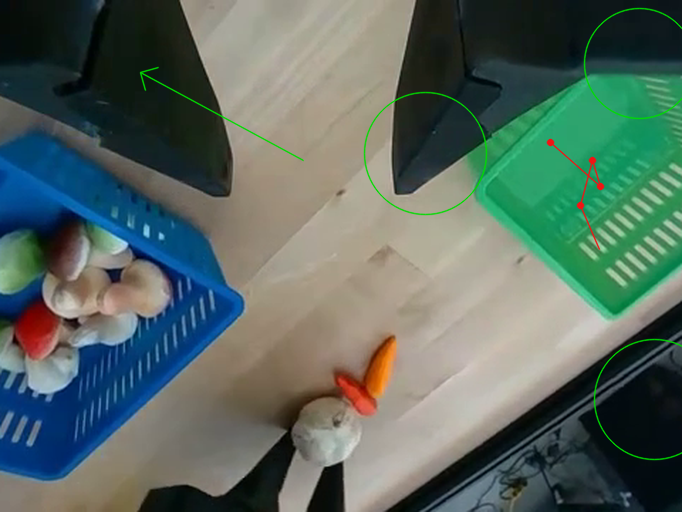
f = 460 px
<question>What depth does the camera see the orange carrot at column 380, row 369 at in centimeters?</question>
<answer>32.2</answer>
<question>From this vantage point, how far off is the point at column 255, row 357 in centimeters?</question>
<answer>30.4</answer>
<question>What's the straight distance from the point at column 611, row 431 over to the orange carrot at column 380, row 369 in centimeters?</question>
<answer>239.4</answer>
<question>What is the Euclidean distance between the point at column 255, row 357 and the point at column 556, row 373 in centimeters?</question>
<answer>26.3</answer>
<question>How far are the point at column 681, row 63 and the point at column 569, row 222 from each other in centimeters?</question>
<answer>28.6</answer>
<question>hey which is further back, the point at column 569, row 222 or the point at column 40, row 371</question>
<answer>point at column 569, row 222</answer>
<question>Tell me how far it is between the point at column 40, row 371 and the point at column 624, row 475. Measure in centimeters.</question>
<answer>256.2</answer>
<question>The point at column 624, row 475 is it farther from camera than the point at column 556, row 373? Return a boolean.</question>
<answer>true</answer>
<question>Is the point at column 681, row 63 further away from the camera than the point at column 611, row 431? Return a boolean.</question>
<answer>false</answer>
